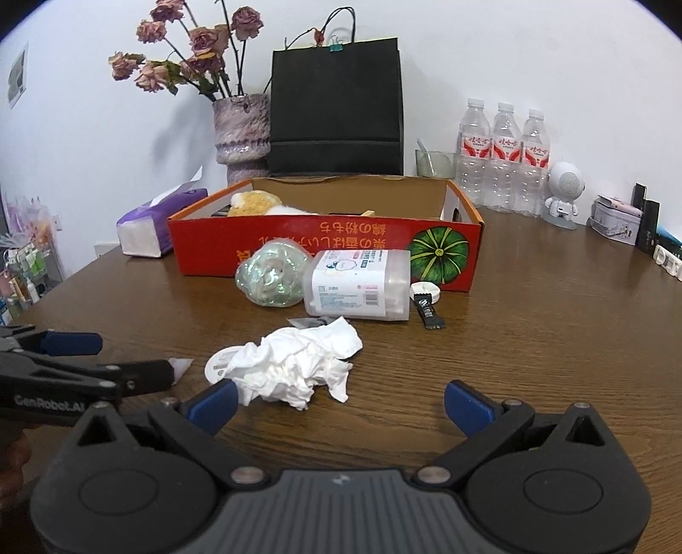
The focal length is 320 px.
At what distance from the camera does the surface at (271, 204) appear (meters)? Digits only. 0.331
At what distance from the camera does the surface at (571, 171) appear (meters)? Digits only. 0.453
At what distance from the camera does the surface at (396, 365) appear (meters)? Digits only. 0.214
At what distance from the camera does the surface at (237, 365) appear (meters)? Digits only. 0.163
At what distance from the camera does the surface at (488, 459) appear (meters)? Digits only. 0.062
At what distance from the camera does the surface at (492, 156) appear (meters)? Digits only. 0.511
